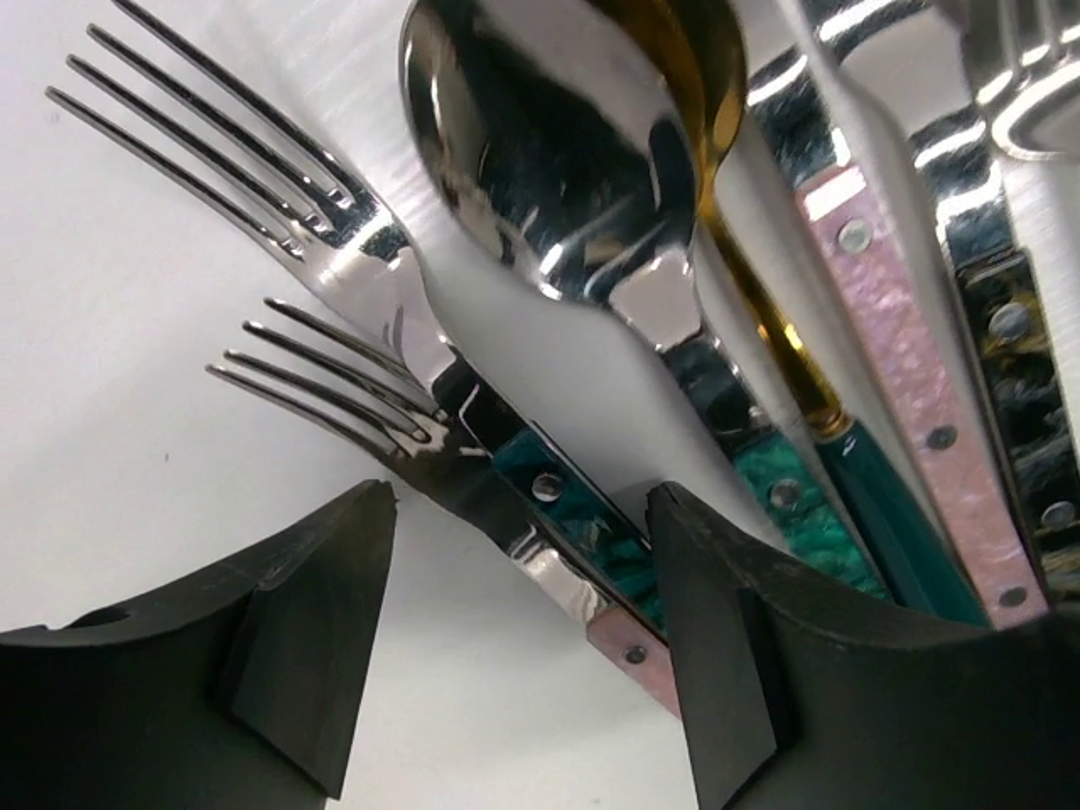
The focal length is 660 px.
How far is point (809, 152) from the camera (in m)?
0.112
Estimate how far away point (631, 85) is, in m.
0.103
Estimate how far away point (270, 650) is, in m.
0.084
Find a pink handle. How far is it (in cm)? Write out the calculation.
Position in the image: (837, 203)
Edge pixels: (895, 411), (951, 385)
Span in pixels = √((951 - 895)² + (411 - 385)²) = 62 px
Physical span ≈ 1.1 cm
Depth = focal length × physical span / span in pixels = 660 × 1.1 / 62 = 11.7 cm
